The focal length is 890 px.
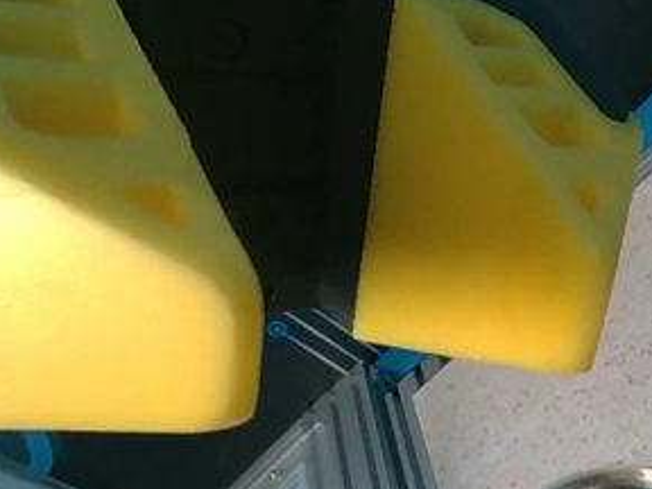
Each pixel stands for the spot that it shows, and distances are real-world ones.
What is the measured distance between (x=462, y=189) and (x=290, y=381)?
750mm

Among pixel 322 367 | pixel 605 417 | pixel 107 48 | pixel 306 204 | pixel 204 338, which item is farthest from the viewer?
pixel 322 367

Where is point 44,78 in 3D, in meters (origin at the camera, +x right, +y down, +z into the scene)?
(-0.026, -0.015, 0.089)

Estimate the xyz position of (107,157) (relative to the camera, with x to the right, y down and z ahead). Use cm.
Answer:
(-1.9, -0.8, 8.3)

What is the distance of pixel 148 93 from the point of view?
0.092m

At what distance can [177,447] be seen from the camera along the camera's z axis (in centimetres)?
88.0

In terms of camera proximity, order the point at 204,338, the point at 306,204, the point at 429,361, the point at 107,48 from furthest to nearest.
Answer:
1. the point at 429,361
2. the point at 306,204
3. the point at 107,48
4. the point at 204,338

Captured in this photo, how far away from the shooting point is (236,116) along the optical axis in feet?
0.500

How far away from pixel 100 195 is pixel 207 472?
86.1 centimetres

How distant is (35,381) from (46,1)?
47 mm

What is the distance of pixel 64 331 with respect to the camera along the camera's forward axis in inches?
3.15

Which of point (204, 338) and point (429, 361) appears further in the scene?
point (429, 361)

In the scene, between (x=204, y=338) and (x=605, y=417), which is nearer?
(x=204, y=338)

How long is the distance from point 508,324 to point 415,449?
619 millimetres

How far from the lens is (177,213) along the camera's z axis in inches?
3.14

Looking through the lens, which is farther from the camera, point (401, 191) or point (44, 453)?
point (44, 453)

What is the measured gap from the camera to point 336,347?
0.837m

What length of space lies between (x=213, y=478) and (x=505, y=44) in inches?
32.76

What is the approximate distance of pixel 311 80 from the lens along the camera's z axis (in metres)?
0.154

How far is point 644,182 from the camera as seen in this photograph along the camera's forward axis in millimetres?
664

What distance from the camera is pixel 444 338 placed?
0.124 meters

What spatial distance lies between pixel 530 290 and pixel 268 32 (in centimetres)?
6.8

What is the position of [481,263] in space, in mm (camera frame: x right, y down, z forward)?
(20, 3, 115)
